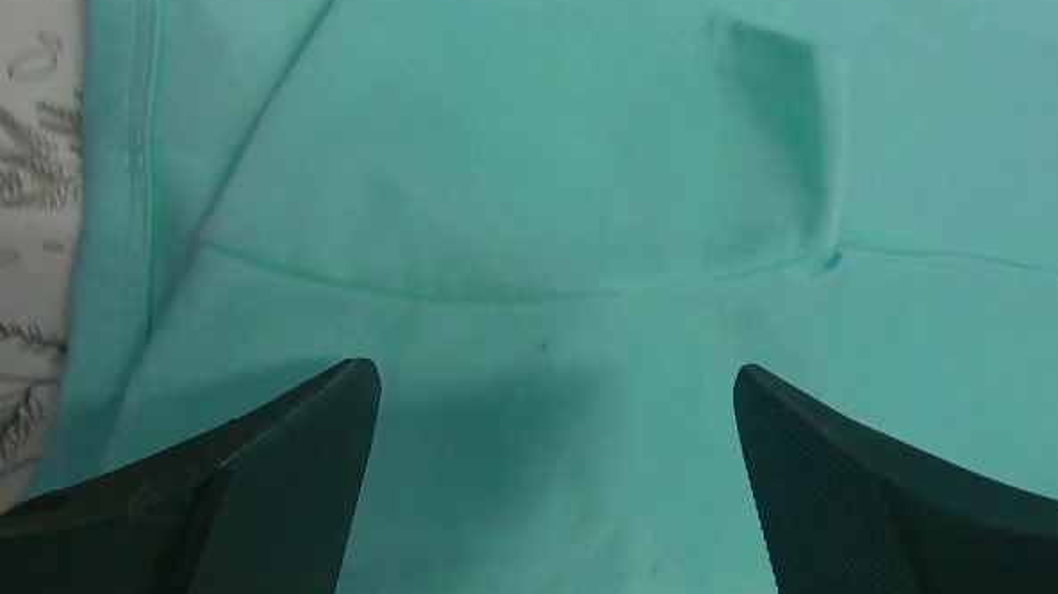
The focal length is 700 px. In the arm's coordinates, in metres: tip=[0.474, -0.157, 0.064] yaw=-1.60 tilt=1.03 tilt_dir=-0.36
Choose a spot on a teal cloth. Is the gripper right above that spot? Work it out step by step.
Teal cloth: at (568, 140)
Going straight down, the gripper lands at: (476, 370)
Error right in the image ≈ 0.026 m
Error up in the image ≈ 0.065 m
Image right, in the arm's axes = (cos(yaw), sin(yaw)) = (cos(-1.60), sin(-1.60)) = (-0.029, -1.000)
Image up, in the arm's axes = (-sin(yaw), cos(yaw)) = (1.000, -0.029)
Move = error right · image right + error up · image up = 0.026 · (-0.029, -1.000) + 0.065 · (1.000, -0.029) = (0.064, -0.028) m
New position = tip + move = (0.474, -0.157) + (0.064, -0.028) = (0.538, -0.185) m
Length of the move = √(0.064² + (-0.028)²) = 0.070 m
Lined up (within 0.02 m)? 0.070 ≥ 0.02, so no
